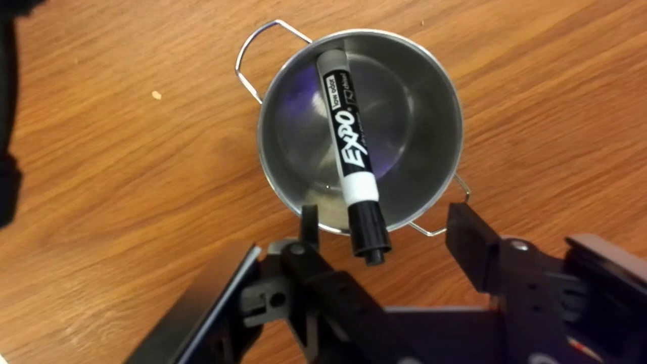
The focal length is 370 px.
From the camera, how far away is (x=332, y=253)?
10.52 inches

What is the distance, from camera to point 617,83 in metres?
0.25

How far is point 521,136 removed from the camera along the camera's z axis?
255 mm

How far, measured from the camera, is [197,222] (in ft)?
0.84

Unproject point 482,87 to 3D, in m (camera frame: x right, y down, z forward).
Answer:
(0.105, -0.063, 0.245)

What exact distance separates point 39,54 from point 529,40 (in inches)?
11.98

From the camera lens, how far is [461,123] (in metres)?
0.17

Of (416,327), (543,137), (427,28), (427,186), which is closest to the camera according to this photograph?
(416,327)

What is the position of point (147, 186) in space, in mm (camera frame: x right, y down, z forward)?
(-118, 2, 247)

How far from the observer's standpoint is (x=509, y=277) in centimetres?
10.3

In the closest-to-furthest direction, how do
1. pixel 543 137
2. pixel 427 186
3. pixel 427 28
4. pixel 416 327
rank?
pixel 416 327 < pixel 427 186 < pixel 427 28 < pixel 543 137

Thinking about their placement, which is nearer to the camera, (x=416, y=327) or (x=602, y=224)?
(x=416, y=327)

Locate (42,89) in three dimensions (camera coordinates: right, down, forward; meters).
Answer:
(-0.173, -0.058, 0.228)

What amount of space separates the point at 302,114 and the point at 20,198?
0.632 ft

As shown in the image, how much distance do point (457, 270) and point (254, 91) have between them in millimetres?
194

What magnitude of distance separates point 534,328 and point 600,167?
0.794 feet

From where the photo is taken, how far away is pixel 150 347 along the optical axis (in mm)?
82

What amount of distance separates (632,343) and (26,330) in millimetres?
345

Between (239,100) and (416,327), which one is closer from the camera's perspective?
(416,327)

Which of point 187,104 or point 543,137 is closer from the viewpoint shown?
point 187,104

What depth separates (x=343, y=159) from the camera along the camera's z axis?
0.19m

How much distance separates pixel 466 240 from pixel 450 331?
0.07m

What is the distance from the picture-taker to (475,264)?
0.465ft
